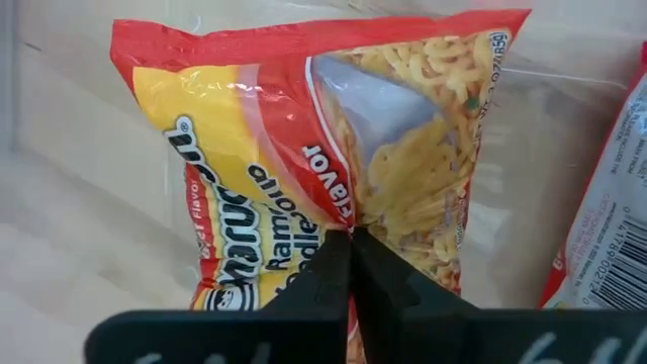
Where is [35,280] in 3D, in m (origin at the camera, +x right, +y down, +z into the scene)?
(-0.152, 0.051, 0.173)

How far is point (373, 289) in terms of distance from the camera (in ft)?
0.245

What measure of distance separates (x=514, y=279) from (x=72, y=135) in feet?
0.647

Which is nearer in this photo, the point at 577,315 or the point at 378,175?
the point at 577,315

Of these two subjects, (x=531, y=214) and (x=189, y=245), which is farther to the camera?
(x=189, y=245)

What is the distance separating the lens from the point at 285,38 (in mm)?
98

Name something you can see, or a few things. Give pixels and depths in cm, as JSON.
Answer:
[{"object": "yellow-red noodle packet", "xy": [334, 152], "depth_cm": 9.4}]

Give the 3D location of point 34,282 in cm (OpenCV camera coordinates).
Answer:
(-15.3, 5.2, 17.3)

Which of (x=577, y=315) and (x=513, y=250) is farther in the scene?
(x=513, y=250)

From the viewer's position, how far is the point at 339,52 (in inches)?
3.69

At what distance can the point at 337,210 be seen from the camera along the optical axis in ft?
0.328

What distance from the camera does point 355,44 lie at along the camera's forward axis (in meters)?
0.095

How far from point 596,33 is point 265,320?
0.132 m

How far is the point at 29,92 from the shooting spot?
141mm

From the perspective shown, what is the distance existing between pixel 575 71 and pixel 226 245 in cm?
12.9

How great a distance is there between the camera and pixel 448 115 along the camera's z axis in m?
0.093

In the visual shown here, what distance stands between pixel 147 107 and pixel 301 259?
0.213 ft

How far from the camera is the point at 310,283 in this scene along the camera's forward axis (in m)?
0.068
